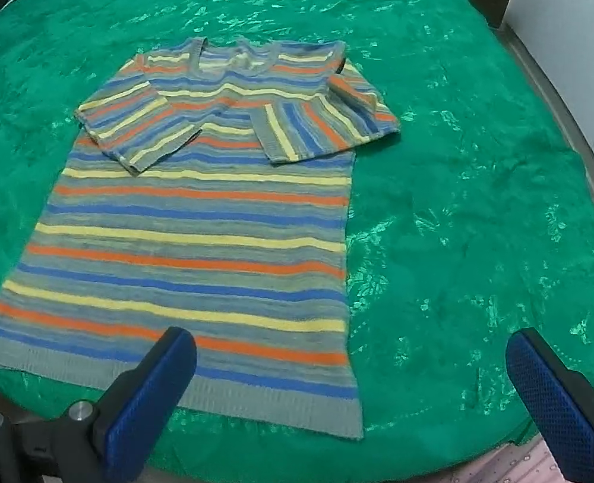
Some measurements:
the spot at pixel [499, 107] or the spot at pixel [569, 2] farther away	spot at pixel [569, 2]
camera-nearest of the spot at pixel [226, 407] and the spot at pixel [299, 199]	spot at pixel [226, 407]
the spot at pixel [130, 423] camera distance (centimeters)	7.6
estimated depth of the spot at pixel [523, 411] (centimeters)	25.1
